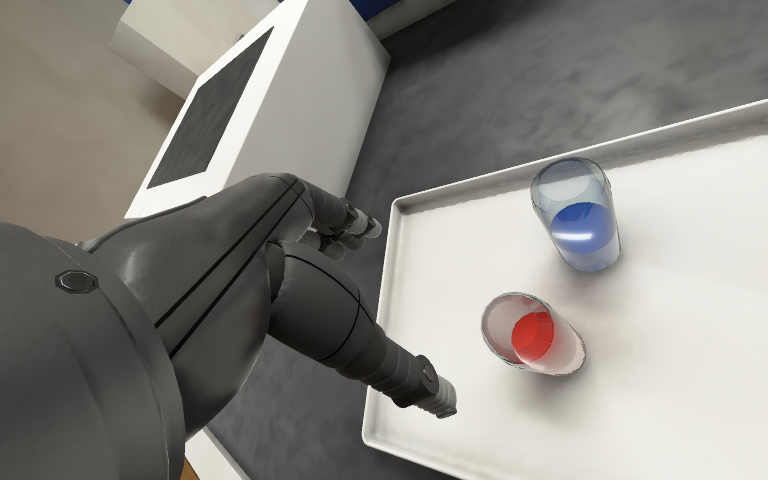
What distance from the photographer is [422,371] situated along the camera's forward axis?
0.11m

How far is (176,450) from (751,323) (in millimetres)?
301

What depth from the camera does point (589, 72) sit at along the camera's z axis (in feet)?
1.08

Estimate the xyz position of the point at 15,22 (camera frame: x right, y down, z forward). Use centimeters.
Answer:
(-262.8, -155.1, 218.3)

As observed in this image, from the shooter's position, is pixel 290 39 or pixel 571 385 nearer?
pixel 571 385

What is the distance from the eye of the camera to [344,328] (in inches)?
3.22

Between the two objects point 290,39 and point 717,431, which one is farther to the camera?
point 290,39

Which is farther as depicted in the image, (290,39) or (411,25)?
(411,25)

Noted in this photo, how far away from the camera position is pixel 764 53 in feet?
0.80

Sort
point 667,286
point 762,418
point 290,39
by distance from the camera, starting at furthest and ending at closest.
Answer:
point 290,39
point 667,286
point 762,418

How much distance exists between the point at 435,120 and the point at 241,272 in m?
0.44

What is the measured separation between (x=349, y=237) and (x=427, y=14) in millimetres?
578

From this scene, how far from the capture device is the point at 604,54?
1.070 ft

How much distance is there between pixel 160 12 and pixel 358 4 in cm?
231.2

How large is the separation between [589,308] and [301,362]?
0.36 m

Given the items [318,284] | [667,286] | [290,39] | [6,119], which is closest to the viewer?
[318,284]

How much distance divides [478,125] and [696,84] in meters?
0.20

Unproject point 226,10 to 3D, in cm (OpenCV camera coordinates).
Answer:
(-120.7, -175.9, 234.6)

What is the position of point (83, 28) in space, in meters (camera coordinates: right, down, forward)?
(-2.395, -1.686, 2.440)

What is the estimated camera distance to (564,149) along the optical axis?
314 mm

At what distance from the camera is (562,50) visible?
14.20 inches

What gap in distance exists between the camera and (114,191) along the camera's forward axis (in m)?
2.62

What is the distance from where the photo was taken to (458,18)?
1.673 feet
